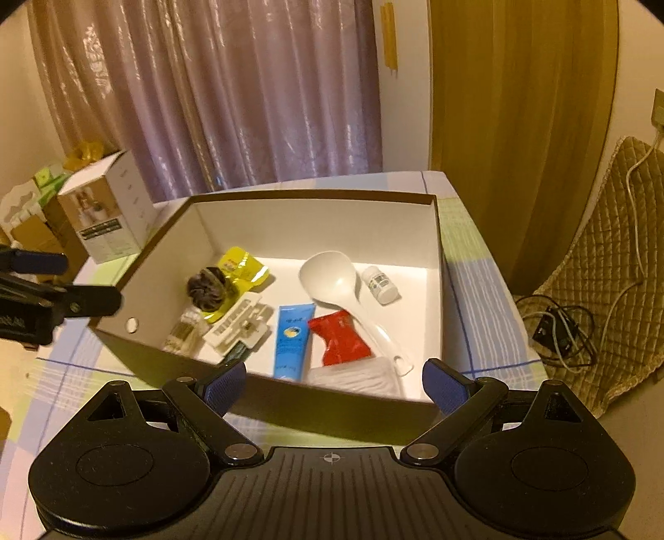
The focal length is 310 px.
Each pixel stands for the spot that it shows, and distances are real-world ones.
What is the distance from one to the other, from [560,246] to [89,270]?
1206 mm

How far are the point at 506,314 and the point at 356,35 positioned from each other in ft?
4.12

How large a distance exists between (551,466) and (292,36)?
1.43 m

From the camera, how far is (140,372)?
30.1 cm

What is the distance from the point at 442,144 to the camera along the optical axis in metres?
0.56

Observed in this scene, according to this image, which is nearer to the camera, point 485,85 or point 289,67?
point 485,85

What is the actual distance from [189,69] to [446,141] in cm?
114.5

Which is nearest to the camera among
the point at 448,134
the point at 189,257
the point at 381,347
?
the point at 381,347

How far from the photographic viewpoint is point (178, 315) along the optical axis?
39.0cm

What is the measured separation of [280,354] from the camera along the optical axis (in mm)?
323

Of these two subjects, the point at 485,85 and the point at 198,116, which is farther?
the point at 198,116

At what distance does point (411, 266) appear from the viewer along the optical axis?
1.350 feet

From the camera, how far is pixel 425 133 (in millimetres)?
575

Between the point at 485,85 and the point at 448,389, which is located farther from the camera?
the point at 485,85

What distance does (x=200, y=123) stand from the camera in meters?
1.19

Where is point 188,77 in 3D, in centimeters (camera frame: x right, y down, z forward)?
(-61.4, -93.3, 101.8)

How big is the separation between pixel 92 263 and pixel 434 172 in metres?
0.76

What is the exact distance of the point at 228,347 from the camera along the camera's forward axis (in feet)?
1.11

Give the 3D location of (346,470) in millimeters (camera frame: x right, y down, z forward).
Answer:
(3, 34, 53)

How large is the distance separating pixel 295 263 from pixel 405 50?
1.986 feet

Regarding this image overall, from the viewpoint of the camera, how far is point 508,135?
1.668ft

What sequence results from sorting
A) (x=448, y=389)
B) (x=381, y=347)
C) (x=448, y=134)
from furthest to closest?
(x=448, y=134)
(x=381, y=347)
(x=448, y=389)

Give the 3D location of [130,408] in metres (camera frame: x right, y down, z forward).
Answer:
(-0.052, 0.030, 0.066)
